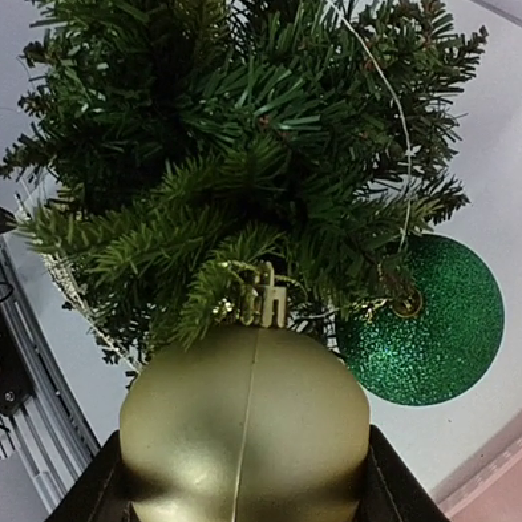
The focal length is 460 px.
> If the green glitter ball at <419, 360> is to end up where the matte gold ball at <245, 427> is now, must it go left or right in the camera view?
left
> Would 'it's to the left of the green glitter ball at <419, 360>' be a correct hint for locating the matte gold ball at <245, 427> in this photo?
yes
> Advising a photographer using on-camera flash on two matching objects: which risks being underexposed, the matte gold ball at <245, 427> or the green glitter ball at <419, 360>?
the green glitter ball
